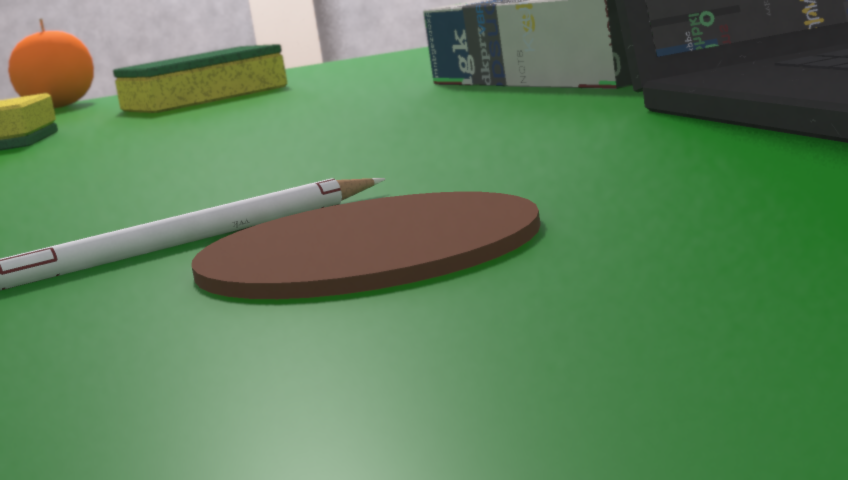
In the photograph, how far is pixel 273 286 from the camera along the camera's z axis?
29.5 centimetres

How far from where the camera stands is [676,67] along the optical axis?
0.50 m

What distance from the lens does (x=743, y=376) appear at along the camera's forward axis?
0.20m

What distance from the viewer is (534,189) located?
0.38m

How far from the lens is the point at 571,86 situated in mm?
611

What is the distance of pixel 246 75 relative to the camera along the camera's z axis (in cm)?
84.0

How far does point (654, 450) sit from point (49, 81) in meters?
0.84

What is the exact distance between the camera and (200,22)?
4.40 m

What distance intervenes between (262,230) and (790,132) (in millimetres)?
174

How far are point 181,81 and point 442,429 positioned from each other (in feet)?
2.13

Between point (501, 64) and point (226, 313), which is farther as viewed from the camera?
point (501, 64)

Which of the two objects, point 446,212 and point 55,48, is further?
point 55,48

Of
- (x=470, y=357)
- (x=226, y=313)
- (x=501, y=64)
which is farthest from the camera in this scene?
(x=501, y=64)

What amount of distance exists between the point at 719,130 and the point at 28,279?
233 mm

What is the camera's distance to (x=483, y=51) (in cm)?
67.1

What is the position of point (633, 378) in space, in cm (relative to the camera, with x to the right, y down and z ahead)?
(3.5, 2.3, 20.9)

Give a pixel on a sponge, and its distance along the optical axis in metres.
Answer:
(200,78), 0.822 metres

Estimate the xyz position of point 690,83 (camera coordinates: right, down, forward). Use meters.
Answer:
(0.100, -0.059, 0.471)
